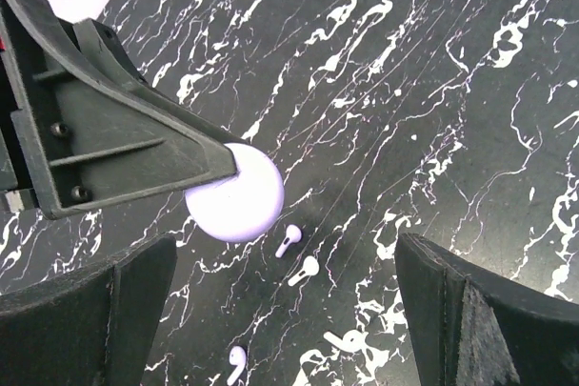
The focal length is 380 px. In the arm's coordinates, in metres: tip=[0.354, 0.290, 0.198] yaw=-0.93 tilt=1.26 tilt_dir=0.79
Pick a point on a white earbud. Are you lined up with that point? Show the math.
White earbud: pixel (238, 357)
Going straight down, the gripper lands at: (381, 286)
Offset right in the picture ~ -0.128 m
Offset up in the picture ~ -0.055 m
Picture right, in the arm's axes = (cos(yaw), sin(yaw)) = (cos(-0.93), sin(-0.93)) = (0.598, -0.802)
Picture up, in the arm's axes = (-sin(yaw), cos(yaw)) = (0.802, 0.598)
Move = offset right * picture right + offset up * picture up = -0.128 * (0.598, -0.802) + (-0.055) * (0.802, 0.598) = (-0.121, 0.070) m
Target = tip + move = (0.354, 0.290) + (-0.121, 0.070) = (0.233, 0.360) m
Distance to move = sqrt((-0.121)**2 + 0.070**2) = 0.140 m
Lined up (within 0.02 m)? 0.140 >= 0.02, so no
